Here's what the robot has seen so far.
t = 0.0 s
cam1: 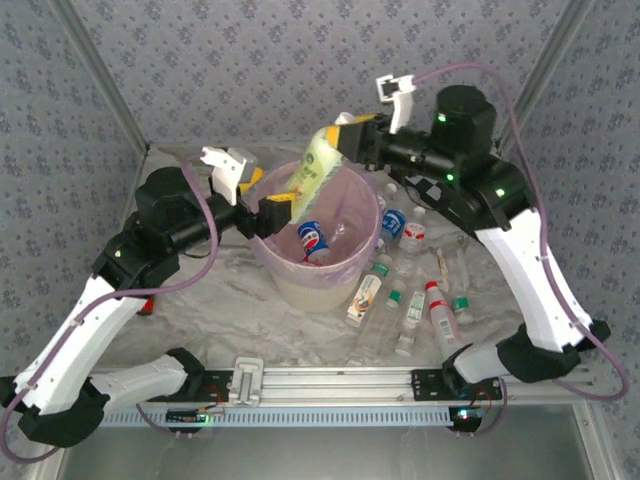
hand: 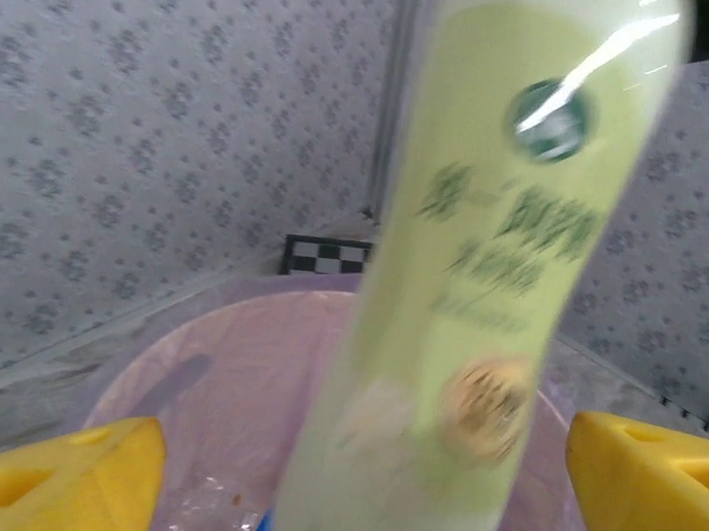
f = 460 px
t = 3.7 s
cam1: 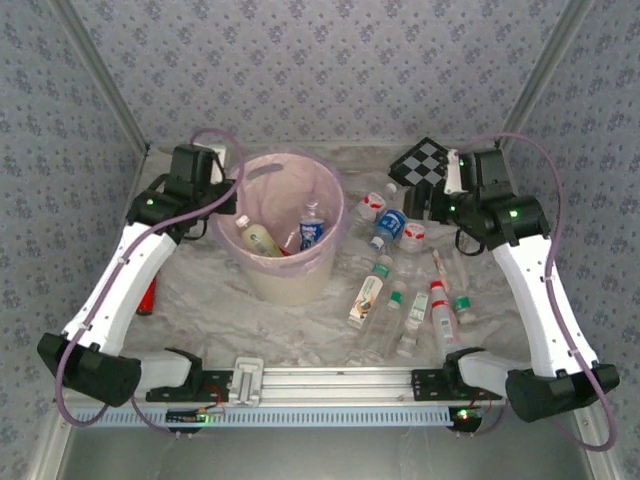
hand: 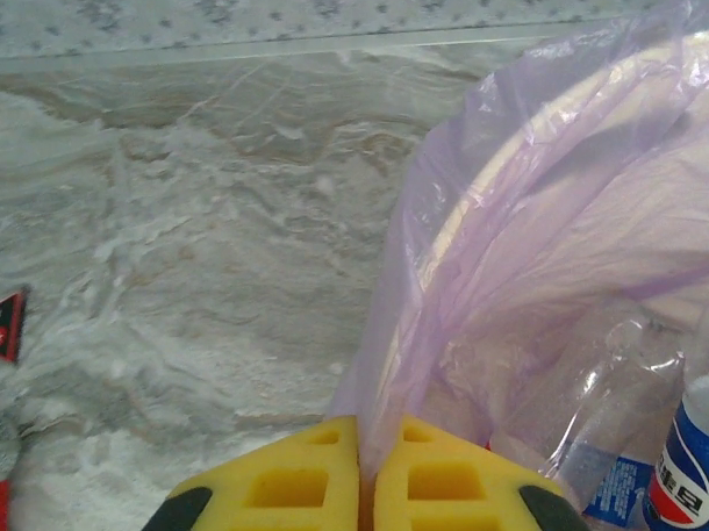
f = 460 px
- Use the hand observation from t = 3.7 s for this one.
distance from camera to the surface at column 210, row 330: 38 cm
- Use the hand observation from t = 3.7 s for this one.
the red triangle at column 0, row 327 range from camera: 37 cm
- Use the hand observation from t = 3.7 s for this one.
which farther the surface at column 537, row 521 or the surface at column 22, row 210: the surface at column 22, row 210
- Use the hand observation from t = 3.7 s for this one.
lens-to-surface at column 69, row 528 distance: 33 cm
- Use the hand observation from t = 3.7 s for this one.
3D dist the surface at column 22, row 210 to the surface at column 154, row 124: 14 cm
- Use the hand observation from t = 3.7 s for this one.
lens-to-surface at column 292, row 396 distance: 36 cm
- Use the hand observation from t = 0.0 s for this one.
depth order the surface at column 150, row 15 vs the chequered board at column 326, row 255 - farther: the chequered board at column 326, row 255
